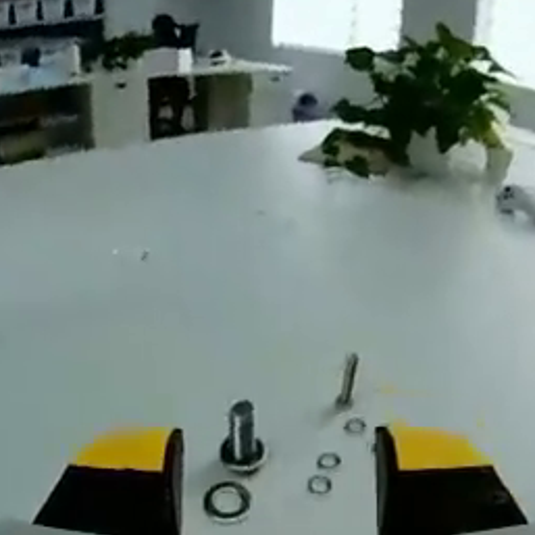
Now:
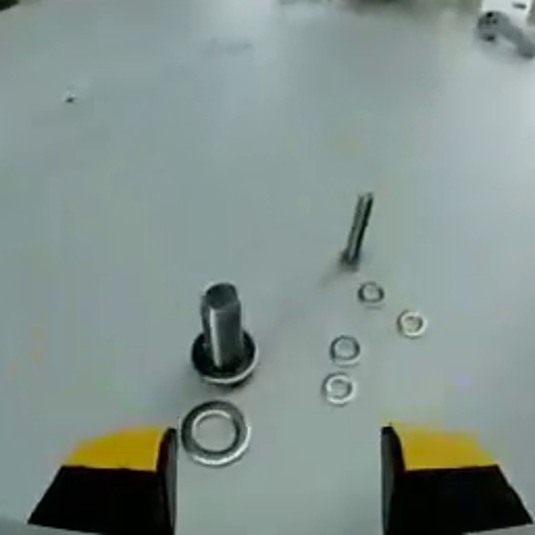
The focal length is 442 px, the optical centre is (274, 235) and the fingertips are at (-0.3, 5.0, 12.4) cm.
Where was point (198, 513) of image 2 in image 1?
out of view
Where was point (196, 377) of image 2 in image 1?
[220, 466]
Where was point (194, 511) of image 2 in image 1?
out of view
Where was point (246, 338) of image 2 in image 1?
[258, 442]
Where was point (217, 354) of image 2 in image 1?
[237, 450]
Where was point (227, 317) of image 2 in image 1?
[244, 423]
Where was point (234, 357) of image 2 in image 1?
[247, 453]
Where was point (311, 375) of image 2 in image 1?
[303, 474]
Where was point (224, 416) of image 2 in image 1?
[236, 492]
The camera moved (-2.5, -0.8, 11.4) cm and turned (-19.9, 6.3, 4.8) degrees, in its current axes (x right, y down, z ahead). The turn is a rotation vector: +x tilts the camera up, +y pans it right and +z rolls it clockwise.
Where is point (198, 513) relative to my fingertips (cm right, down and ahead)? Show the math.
In image 1: out of view, so can't triangulate
Depth ≈ 18.1 cm
Right of the camera ≈ -3.7 cm
Down from the camera ≈ 13.5 cm
Offset = (right, down, depth) − fingertips = (-3.7, 13.5, 18.1) − (-0.3, 5.0, 12.4) = (-3.4, 8.5, 5.7) cm
Would closing now pinch that exact spot? no
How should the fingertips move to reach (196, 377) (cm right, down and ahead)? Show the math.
In image 1: (220, 466)
Lens distortion: too large to triangulate
Depth ≈ 23.3 cm
Right of the camera ≈ -4.3 cm
Down from the camera ≈ 7.9 cm
Offset = (right, down, depth) − fingertips = (-4.3, 7.9, 23.3) − (-0.3, 5.0, 12.4) = (-4.0, 2.9, 10.9) cm
Would closing now pinch that exact spot? no
